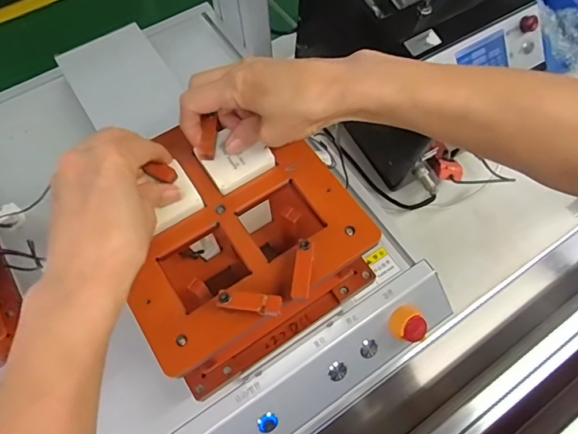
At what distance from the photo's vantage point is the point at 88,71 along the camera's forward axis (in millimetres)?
573

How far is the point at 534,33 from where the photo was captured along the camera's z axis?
50.3 centimetres

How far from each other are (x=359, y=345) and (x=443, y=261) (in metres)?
0.275

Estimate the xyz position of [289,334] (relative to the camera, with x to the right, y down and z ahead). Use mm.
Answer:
(1, 110, 409)

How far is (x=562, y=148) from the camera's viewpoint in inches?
10.38

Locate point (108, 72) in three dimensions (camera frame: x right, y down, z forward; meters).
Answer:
(-0.234, -0.187, 0.575)

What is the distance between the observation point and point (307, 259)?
0.310m

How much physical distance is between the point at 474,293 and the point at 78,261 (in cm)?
57.8

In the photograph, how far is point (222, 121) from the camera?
0.366 m

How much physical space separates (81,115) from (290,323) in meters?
0.376

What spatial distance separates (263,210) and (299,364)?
0.161 meters

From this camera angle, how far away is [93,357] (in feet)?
0.769

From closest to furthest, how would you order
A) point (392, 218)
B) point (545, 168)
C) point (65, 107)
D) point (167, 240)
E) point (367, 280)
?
point (545, 168), point (167, 240), point (367, 280), point (65, 107), point (392, 218)

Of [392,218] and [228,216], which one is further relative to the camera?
[392,218]

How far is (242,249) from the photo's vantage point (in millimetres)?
335

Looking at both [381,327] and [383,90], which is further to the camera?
[381,327]

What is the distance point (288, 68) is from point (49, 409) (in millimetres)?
245

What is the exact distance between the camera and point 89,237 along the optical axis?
254 millimetres

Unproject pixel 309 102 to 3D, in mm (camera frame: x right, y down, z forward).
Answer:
(14, -77, 297)

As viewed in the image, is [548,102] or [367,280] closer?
[548,102]

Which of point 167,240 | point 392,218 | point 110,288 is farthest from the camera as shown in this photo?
point 392,218

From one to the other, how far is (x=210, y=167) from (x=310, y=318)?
0.554 feet

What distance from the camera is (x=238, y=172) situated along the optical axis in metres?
0.358
